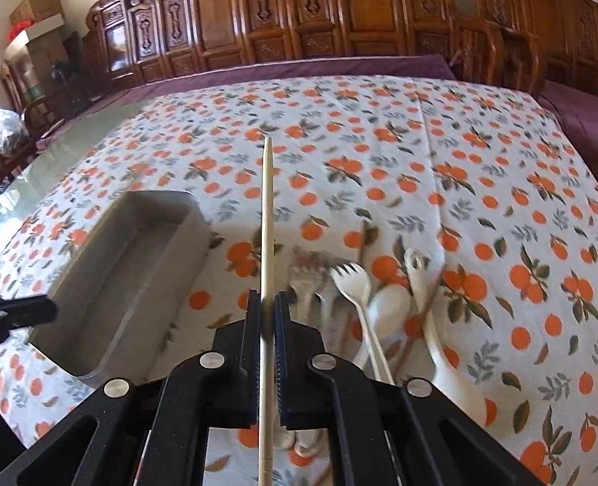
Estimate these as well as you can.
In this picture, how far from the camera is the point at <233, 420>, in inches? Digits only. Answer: 2.6
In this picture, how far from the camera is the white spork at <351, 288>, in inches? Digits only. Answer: 9.0
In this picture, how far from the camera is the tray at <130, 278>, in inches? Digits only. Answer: 11.5
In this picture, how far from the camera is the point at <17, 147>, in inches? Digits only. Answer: 46.1
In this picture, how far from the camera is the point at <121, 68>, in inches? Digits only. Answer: 54.1
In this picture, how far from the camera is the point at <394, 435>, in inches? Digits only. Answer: 2.7
